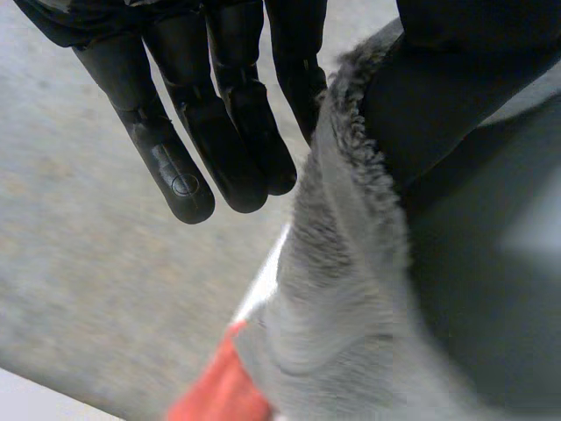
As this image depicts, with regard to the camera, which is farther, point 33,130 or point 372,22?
point 372,22

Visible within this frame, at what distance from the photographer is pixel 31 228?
573mm

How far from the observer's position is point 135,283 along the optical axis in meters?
0.610

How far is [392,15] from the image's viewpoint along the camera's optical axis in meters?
0.725

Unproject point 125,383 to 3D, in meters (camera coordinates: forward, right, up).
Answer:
(0.606, -0.277, -0.303)

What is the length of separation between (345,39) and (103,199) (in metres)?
0.562

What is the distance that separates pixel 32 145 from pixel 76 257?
20.2 cm

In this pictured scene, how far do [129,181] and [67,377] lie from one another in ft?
1.162

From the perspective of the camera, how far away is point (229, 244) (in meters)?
0.648

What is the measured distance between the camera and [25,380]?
556mm

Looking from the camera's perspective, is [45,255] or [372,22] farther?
[372,22]

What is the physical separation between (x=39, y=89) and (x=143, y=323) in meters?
0.439

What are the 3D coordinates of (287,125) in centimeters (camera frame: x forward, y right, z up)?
(67.4, 1.3, 17.2)

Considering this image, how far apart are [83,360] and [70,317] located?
79mm

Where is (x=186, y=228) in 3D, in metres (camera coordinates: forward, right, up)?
(0.629, -0.174, -0.027)

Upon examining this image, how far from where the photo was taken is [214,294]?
0.641m

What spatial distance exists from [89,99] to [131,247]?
26.8 cm

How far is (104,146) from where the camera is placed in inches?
23.57

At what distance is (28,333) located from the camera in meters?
0.572

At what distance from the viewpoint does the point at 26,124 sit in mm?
571
